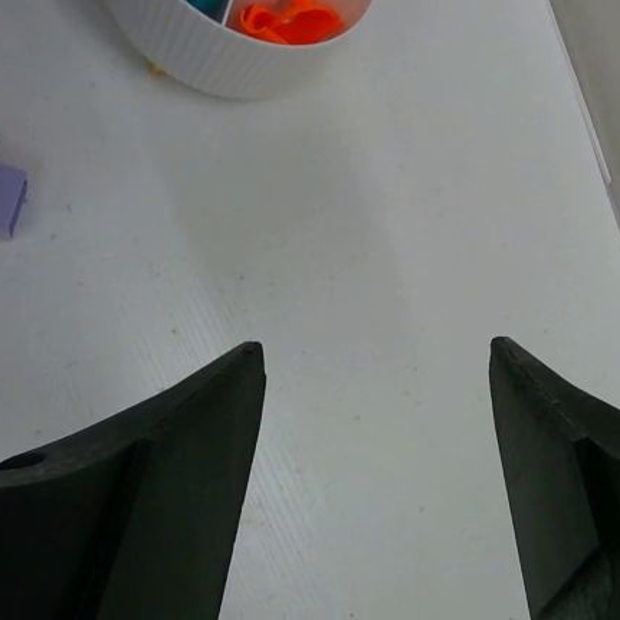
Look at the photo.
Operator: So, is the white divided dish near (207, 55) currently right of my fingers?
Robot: nope
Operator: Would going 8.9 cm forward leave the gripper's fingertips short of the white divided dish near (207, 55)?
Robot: yep
